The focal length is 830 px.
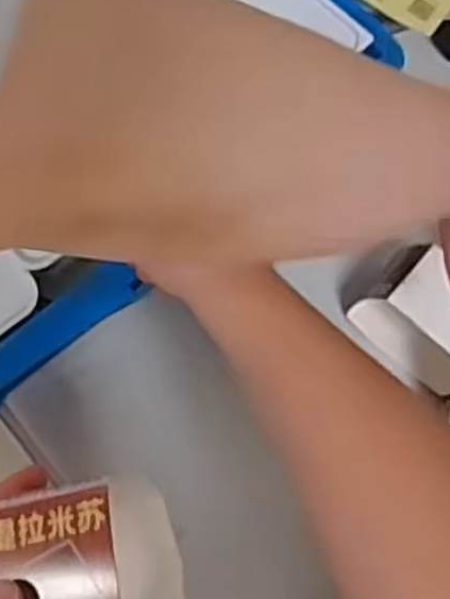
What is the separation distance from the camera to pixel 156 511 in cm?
43.8

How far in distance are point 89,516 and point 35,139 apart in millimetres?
187

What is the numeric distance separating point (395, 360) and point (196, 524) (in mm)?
205

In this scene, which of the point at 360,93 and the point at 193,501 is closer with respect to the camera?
the point at 360,93

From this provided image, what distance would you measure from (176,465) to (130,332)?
0.360 feet

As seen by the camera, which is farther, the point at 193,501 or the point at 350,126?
the point at 193,501

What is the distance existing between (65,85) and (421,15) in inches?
17.90

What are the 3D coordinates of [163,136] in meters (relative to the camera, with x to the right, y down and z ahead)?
(-0.019, -0.050, 0.250)

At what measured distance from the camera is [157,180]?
0.254 meters

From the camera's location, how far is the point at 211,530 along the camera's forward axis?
0.674 meters

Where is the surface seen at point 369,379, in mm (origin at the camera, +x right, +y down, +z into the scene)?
(61, 33, 372)

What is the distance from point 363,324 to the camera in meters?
0.708

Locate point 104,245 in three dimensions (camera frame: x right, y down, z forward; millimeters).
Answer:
(-38, -17, 259)

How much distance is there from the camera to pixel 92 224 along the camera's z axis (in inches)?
9.98

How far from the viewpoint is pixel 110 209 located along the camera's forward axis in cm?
25.3

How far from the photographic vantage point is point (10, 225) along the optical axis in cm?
24.0

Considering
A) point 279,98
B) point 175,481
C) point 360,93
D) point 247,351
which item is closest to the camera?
point 279,98

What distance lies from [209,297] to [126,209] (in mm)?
168

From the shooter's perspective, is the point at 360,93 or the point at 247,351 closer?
the point at 360,93

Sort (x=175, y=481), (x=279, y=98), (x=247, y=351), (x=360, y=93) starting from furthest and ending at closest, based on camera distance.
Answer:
(x=175, y=481), (x=247, y=351), (x=360, y=93), (x=279, y=98)

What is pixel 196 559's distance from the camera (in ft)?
2.211

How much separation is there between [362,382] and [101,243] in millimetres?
158

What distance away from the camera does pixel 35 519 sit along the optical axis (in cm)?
36.8
